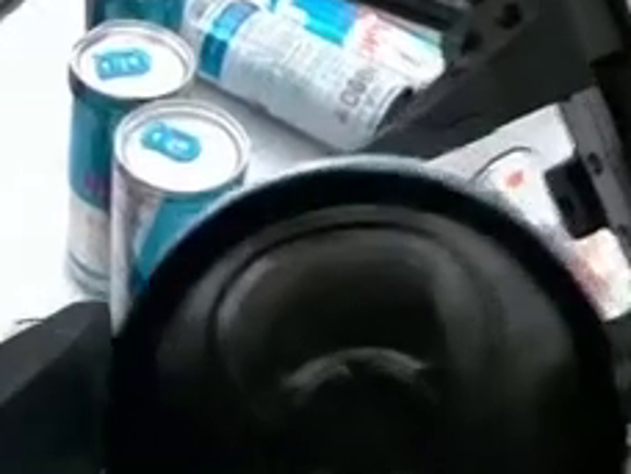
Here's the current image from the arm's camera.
Looking through the camera, the point at (123, 37) is about 15 in away.
In this photo, of the point at (92, 148) and the point at (283, 455), the more distant one is the point at (92, 148).
The camera is separated from the point at (244, 162) by 14 in.
